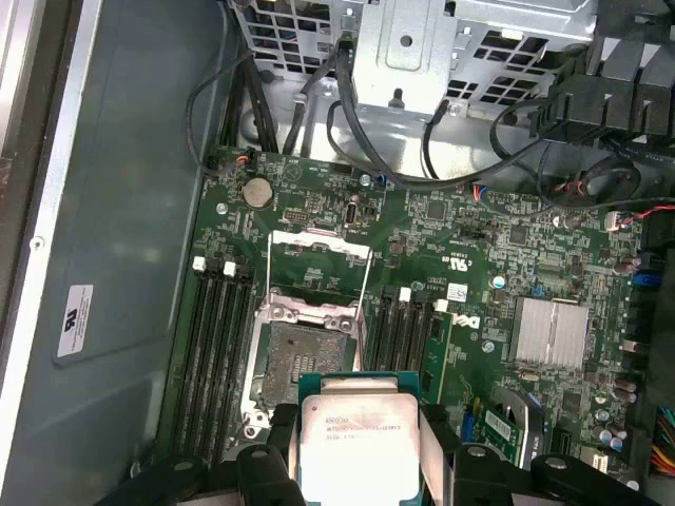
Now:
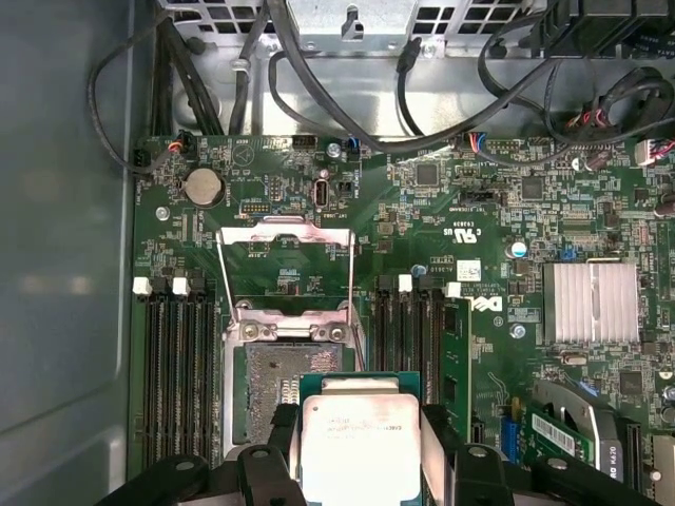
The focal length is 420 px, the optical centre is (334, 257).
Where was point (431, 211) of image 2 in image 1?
[435, 240]
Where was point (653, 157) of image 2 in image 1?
[618, 226]
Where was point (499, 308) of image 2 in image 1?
[476, 326]
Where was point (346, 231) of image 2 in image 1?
[367, 248]
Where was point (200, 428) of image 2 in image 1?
[226, 382]
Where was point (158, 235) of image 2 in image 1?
[215, 225]
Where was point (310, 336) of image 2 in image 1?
[324, 324]
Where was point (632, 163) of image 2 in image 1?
[601, 228]
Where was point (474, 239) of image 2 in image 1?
[465, 268]
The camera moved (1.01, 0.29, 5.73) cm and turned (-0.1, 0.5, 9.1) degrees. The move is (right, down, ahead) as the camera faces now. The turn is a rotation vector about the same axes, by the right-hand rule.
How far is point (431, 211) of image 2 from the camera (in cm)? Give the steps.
In image 1: (435, 240)
Lens distortion: small
Without the rotation = (435, 240) rotated by (0.1, -0.5, -9.1) degrees = (427, 224)
Shift in y = 224 - 211 = 13 px
Pixels from centre = 224 - 257 = -33 px
Depth = (focal length * move down - pixels from centre * move ahead) / shift = (420 * 0.29 - (-33) * 5.73) / 13 = (121.8 - (-189.09)) / 13 = 310.89 / 13 = 23.9 cm
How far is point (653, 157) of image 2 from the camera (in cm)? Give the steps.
In image 1: (618, 226)
Lens distortion: small
Without the rotation = (618, 226) rotated by (0.1, -0.5, -9.1) degrees = (604, 181)
Shift in x = 604 - 653 = -49 px
Pixels from centre = 604 - 334 = 270 px
Depth = (focal length * move right - pixels from centre * move ahead) / shift = (420 * 1.01 - 270 * 5.73) / (-49) = (424.2 - 1547.1) / (-49) = -1122.9 / (-49) = 22.9 cm
